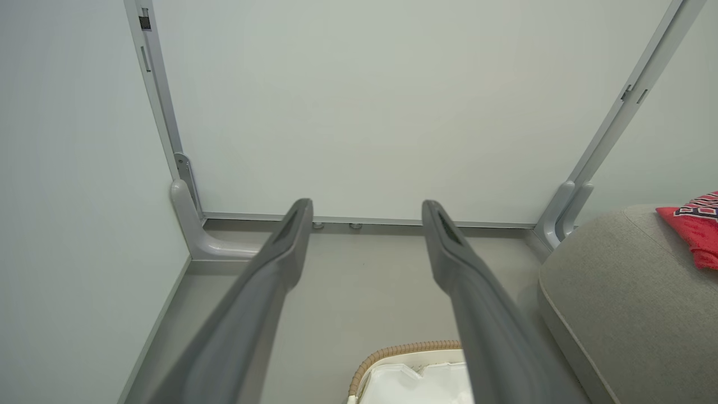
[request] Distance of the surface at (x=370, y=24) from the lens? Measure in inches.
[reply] 18.6 in
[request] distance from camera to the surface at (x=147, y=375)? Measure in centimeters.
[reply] 44.3 cm
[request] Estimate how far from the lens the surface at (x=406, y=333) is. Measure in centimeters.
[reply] 56.7 cm
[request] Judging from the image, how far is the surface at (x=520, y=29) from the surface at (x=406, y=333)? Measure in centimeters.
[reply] 64.2 cm
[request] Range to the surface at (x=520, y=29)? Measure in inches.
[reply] 19.8 in
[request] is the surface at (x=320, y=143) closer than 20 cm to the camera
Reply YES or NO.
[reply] NO
